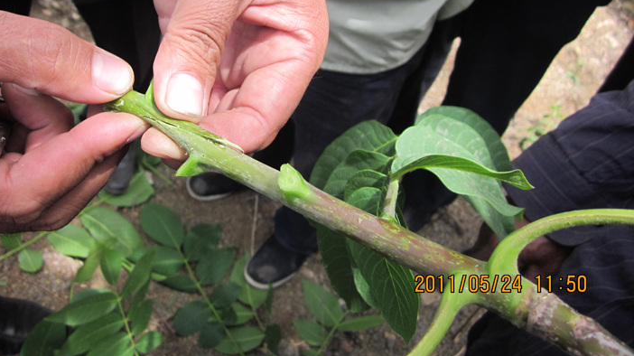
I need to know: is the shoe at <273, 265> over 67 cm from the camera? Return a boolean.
true

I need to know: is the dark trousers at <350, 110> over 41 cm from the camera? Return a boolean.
true

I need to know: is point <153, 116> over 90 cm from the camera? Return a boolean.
false

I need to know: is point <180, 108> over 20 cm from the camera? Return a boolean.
true

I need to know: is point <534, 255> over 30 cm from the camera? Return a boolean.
true

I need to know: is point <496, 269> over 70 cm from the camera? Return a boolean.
false

